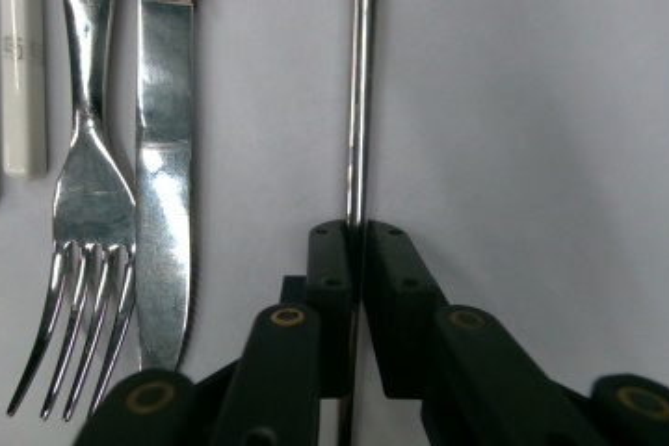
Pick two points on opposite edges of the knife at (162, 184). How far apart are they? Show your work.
Real size ~ 1.4 cm
Edges: (136, 184), (192, 184)
Size in pixels = 192 - 136 = 56 px
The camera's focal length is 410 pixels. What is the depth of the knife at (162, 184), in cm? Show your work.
Distance from the camera = focal length * real size / size in pixels = 410 * 1.4 / 56 = 10.2 cm
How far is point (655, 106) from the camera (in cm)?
10.0
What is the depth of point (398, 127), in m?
0.102
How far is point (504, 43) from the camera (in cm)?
9.8
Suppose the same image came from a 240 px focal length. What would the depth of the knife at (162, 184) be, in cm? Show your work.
Distance from the camera = focal length * real size / size in pixels = 240 * 1.4 / 56 = 6.0 cm
